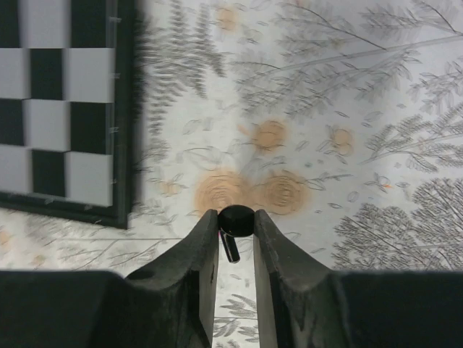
**Exercise: find the lateral displacement from the fingertips to the board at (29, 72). A rough figure will do. Write numbers in words.**
Left: fifteen centimetres.

**How far does the arm still need to advance before the fingertips are even with the board? A rough figure will do. Write numbers in words.**
Twelve centimetres.

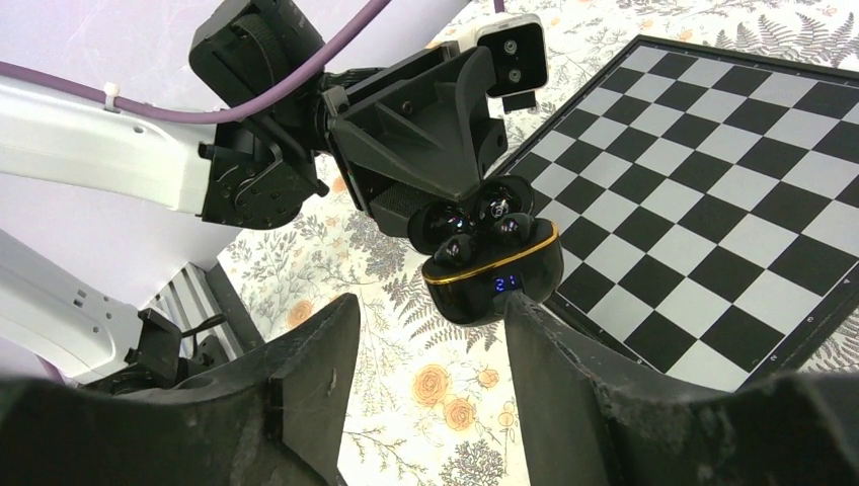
**Exercise: find the lateral displacement from the fingertips to the board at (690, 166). A rough figure will do. Write numbers in words.**
Right: twenty-three centimetres.

**How far does the arm still need to advance before the fingertips are even with the earbud at (455, 255)? A rough figure will do. Write numbers in words.**
Two centimetres.

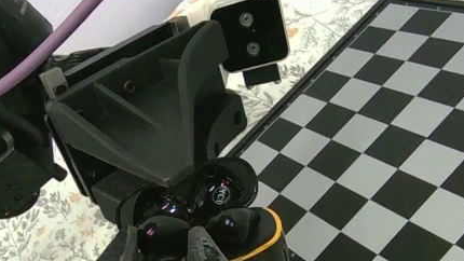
**Exercise: find the lateral displacement from the fingertips to the board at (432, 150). A rough figure will do. Write numbers in words.**
Right: twenty-two centimetres.

**How far does the arm still need to advance before the fingertips are even with the board? A rough figure will do. Write numbers in words.**
Eighteen centimetres.

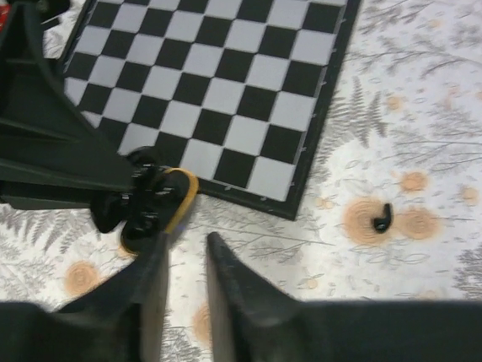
**How far does the arm still need to advance before the fingertips are even with the board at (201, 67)? A rough figure will do. Write numbers in words.**
Twenty-seven centimetres.

